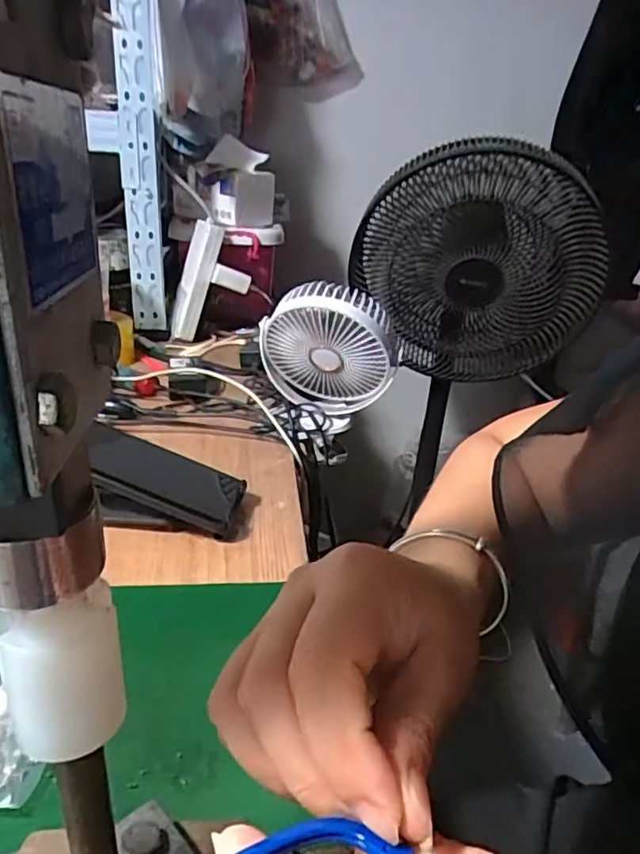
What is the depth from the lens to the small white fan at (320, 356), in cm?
70.5
